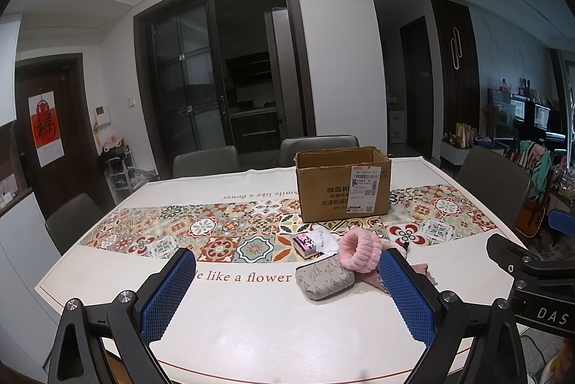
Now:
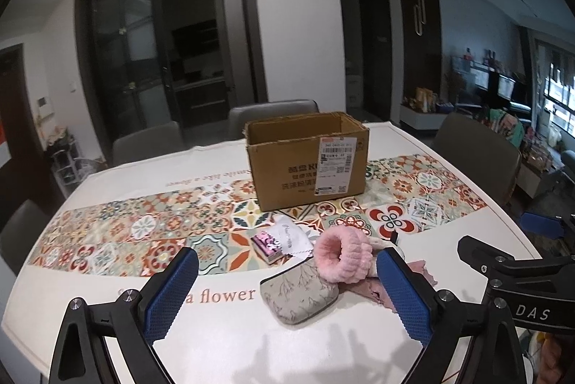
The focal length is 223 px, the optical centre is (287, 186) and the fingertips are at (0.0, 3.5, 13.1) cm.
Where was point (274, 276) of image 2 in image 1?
[307, 264]
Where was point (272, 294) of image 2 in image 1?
[304, 276]
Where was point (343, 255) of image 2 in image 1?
[358, 247]
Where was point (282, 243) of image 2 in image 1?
[316, 243]
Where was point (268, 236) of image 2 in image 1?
[306, 238]
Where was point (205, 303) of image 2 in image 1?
[251, 281]
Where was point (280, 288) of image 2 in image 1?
[310, 272]
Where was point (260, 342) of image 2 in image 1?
[289, 312]
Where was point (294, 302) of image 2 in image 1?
[320, 282]
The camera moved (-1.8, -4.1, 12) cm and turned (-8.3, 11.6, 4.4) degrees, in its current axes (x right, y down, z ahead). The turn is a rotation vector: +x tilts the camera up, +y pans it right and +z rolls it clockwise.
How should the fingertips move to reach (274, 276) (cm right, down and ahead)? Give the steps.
Same point in image 1: (307, 264)
Lens distortion: small
Corrected for the turn = (307, 264) rotated by (8.3, -11.6, -4.4) degrees = (266, 229)
Shift in y = 229 − 276 = -47 px
Pixels from centre = 229 − 186 = 43 px
Depth = (focal length × move down − pixels from centre × move ahead) / shift = (223 × (-4.1) − 43 × 12) / (-47) = (-914.3 − 516) / (-47) = -1430.3 / (-47) = 30.4 cm
Right of the camera ≈ -1.9 cm
Down from the camera ≈ 12.9 cm
Offset = (right, down, depth) − fingertips = (-1.9, 12.9, 30.4) − (0.0, 3.5, 13.1) = (-1.9, 9.4, 17.3) cm
Would closing now pinch that exact spot? no
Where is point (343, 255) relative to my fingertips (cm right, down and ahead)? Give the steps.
Same point in image 1: (358, 247)
Lens distortion: small
Corrected for the turn = (358, 247) rotated by (8.3, -11.6, -4.4) degrees = (312, 208)
Shift in y = 208 − 255 = -47 px
Pixels from centre = 208 − 186 = 22 px
Depth = (focal length × move down − pixels from centre × move ahead) / shift = (223 × (-4.1) − 22 × 12) / (-47) = (-914.3 − 264) / (-47) = -1178.3 / (-47) = 25.1 cm
Right of the camera ≈ 6.7 cm
Down from the camera ≈ 8.2 cm
Offset = (right, down, depth) − fingertips = (6.7, 8.2, 25.1) − (0.0, 3.5, 13.1) = (6.7, 4.7, 12.0) cm
Would closing now pinch that exact spot? no
